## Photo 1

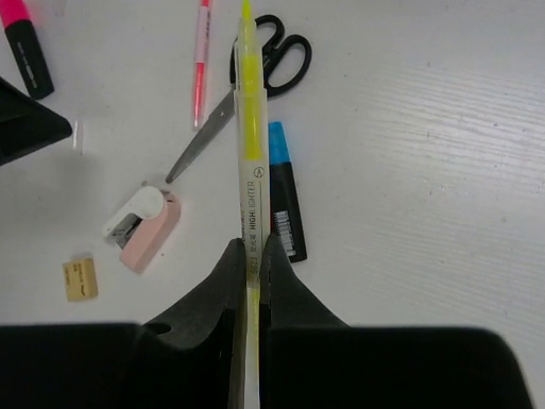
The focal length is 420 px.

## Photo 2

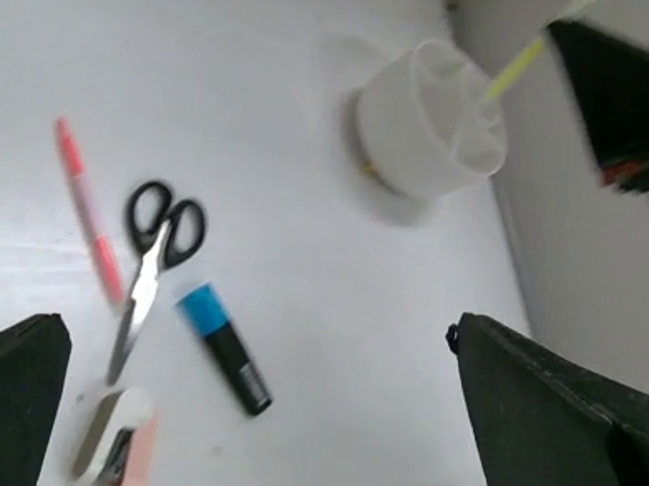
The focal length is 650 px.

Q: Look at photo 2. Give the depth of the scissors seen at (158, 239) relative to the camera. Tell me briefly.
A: Depth: 0.472 metres.
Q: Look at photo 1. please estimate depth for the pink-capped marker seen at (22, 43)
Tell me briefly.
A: That's 0.374 metres.
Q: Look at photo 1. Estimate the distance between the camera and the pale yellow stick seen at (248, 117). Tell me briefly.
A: 0.129 metres or so.
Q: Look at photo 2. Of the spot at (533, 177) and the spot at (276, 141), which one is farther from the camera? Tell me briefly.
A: The spot at (533, 177) is further.
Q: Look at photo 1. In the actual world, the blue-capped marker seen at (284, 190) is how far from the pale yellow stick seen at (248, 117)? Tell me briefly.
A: ~0.177 metres
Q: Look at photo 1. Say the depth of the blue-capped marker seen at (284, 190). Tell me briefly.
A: That's 0.304 metres.
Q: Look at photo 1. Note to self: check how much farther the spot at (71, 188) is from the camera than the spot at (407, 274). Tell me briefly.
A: About 0.073 metres further away.
